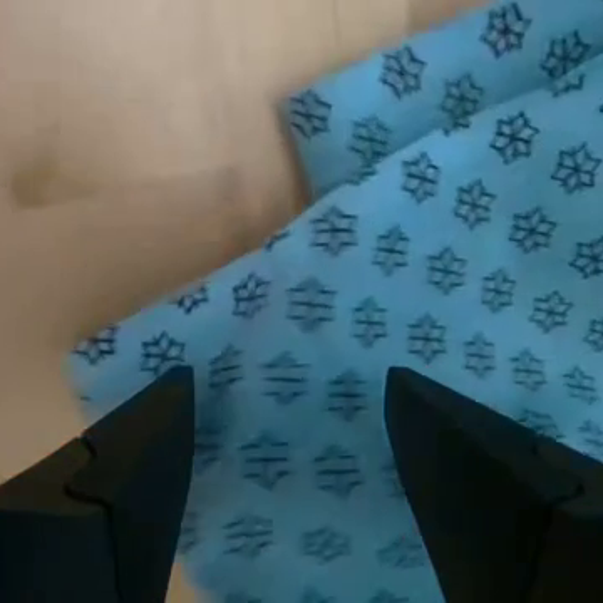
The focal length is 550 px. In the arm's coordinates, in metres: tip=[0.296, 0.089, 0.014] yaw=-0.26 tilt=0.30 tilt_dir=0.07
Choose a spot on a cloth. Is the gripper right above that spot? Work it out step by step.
Cloth: at (533, 250)
Going straight down, the gripper lands at: (292, 383)
Error right in the image ~ 0.057 m
Error up in the image ~ 0.026 m
Image right, in the arm's axes = (cos(yaw), sin(yaw)) = (cos(-0.26), sin(-0.26)) = (0.966, -0.257)
Image up, in the arm's axes = (-sin(yaw), cos(yaw)) = (0.257, 0.966)
Move = error right * image right + error up * image up = 0.057 * (0.966, -0.257) + 0.026 * (0.257, 0.966) = (0.062, 0.010) m
Target = tip + move = (0.296, 0.089) + (0.062, 0.010) = (0.358, 0.099) m
Length of the move = sqrt(0.062**2 + 0.010**2) = 0.063 m
Lined up (within 0.02 m)? 0.063 >= 0.02, so no
